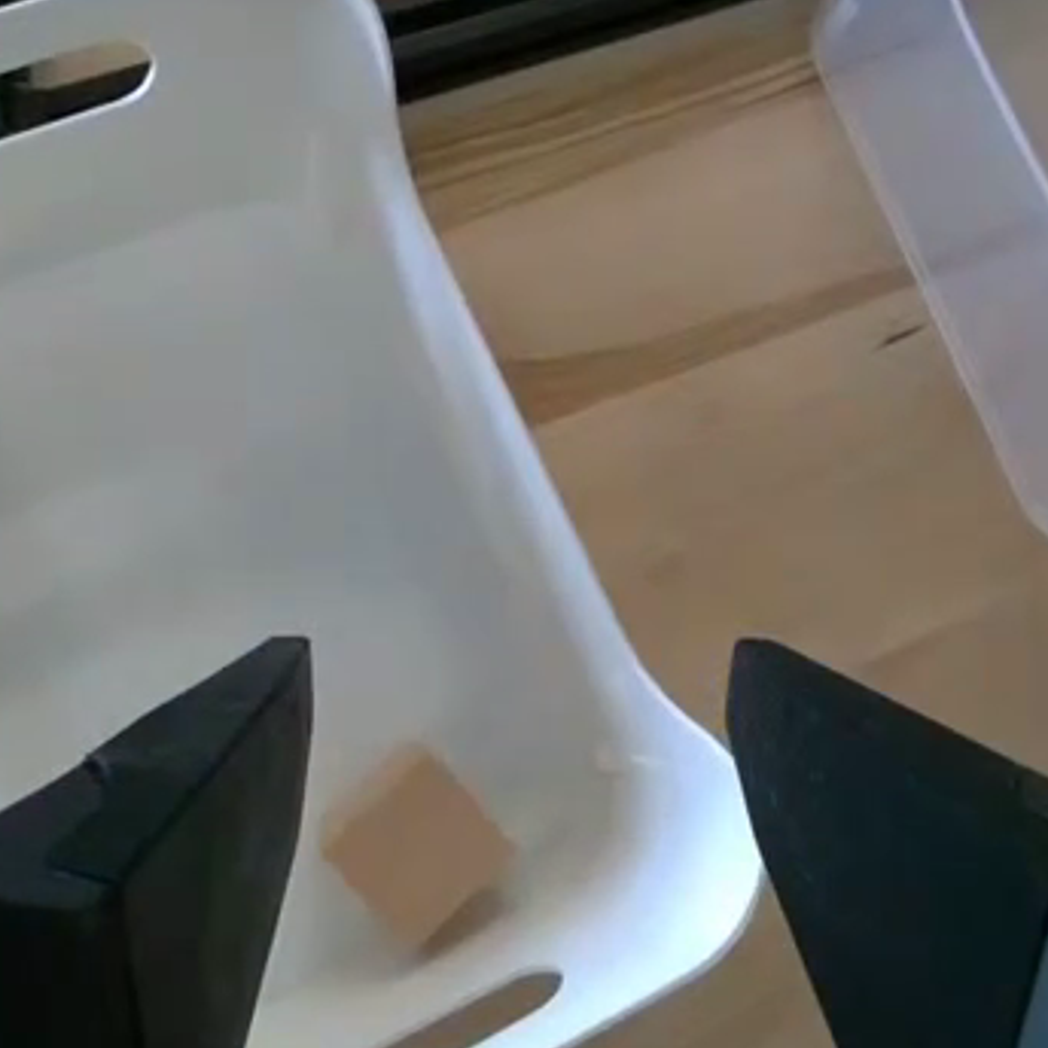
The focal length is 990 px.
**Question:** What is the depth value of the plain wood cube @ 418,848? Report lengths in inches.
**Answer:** 8.7 in

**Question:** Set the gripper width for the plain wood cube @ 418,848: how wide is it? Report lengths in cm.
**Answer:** 3.3 cm

